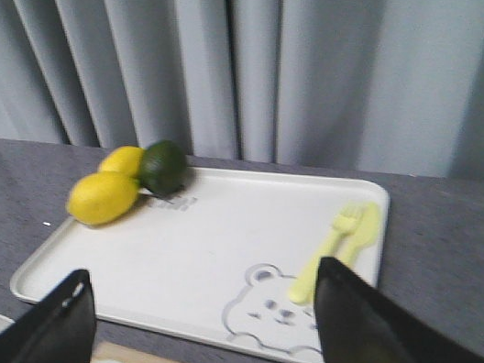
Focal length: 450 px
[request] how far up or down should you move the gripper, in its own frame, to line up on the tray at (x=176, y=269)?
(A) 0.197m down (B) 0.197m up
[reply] A
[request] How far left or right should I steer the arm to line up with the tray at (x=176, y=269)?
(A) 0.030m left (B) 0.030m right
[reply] A
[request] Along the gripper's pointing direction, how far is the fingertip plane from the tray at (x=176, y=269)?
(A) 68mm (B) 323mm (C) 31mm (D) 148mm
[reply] B
